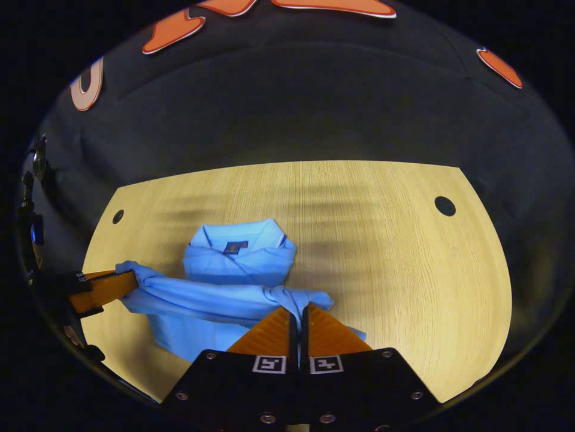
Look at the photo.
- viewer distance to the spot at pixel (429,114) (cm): 26
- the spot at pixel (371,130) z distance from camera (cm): 33
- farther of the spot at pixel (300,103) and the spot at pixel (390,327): spot at pixel (300,103)
